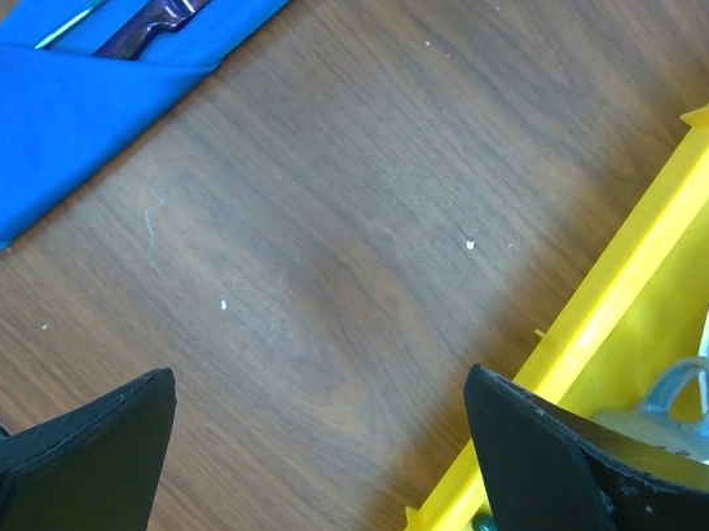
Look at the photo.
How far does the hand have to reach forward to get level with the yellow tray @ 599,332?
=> Around 0.050 m to go.
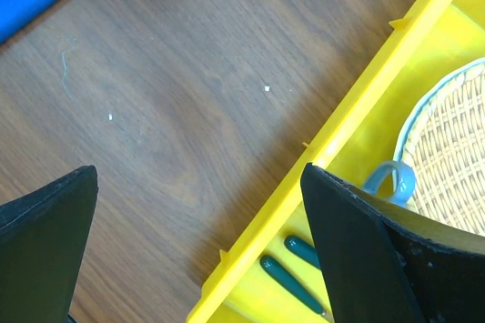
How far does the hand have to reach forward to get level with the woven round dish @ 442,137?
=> Around 0.098 m to go.
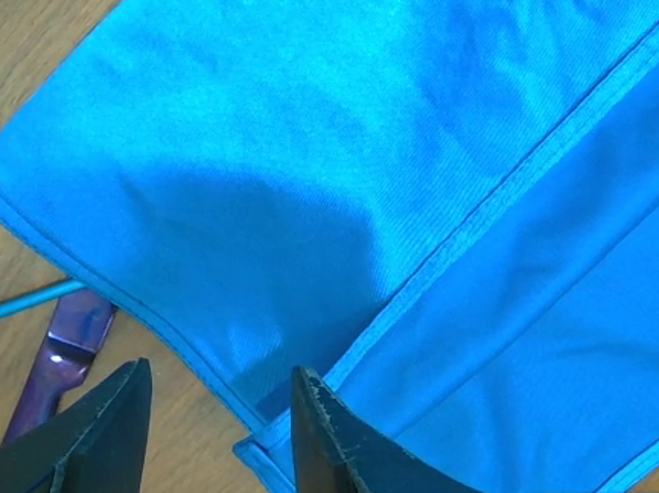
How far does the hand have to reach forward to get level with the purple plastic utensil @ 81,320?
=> Around 0.045 m to go.
